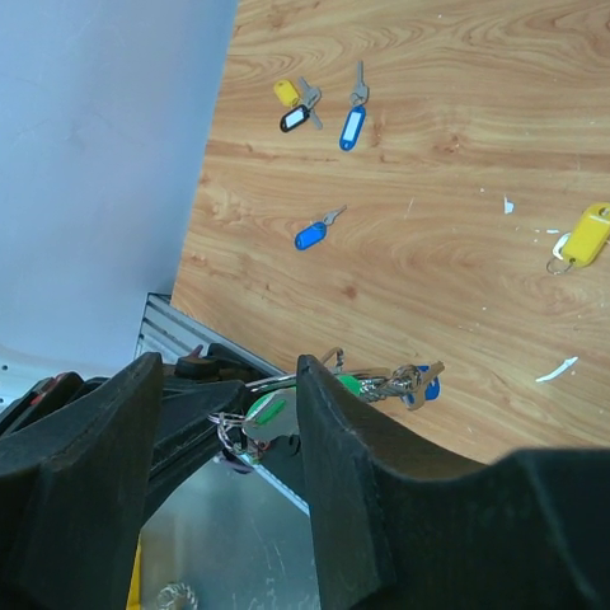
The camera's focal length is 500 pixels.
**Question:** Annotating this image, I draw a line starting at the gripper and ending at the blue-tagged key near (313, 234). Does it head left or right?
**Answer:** right

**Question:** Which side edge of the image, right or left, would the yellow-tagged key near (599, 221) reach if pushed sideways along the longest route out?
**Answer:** left

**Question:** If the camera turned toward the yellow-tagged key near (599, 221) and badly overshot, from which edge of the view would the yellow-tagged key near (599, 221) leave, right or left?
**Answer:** left

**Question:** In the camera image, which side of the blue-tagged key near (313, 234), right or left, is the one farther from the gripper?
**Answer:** right

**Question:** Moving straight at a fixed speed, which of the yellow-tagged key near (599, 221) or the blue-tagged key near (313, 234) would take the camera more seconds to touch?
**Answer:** the blue-tagged key

